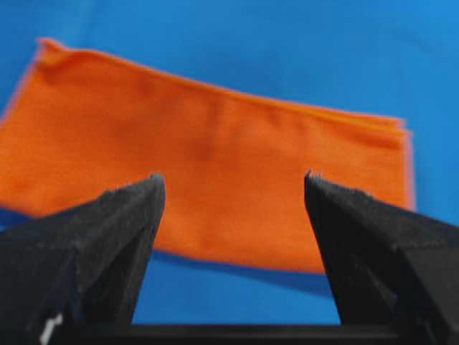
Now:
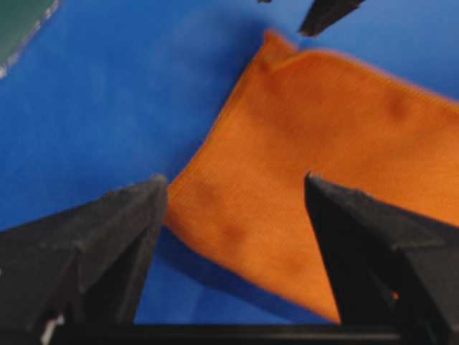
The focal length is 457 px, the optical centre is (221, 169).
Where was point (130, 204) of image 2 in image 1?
on the gripper
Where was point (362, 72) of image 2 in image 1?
[122, 66]
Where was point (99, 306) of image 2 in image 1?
on the gripper
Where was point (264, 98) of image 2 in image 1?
[48, 92]
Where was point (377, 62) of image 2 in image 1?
[135, 58]
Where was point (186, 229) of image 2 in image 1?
out of view
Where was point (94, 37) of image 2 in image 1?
out of view
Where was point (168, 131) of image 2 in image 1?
out of view
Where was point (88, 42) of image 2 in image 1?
out of view
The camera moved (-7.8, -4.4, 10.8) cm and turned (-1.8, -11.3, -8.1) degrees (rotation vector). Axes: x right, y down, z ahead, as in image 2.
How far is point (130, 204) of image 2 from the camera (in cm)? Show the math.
Same point in image 1: it moves with the camera, so can't triangulate
Depth by eye: about 11.1 cm
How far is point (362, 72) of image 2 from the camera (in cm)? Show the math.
Same point in image 1: (122, 66)
Lens distortion: small
With the camera's turn undone = (122, 66) rotated by (1.8, 11.3, 8.1) degrees = (229, 46)
Parallax in x = 229 - 362 = -133 px
Pixels from centre = 229 - 221 = 8 px
Depth = (focal length * move right - pixels from centre * move ahead) / parallax = (457 * (-7.8) - 8 * 10.8) / (-133) = (-3564.6 - 86.4) / (-133) = -3651 / (-133) = 27.5 cm
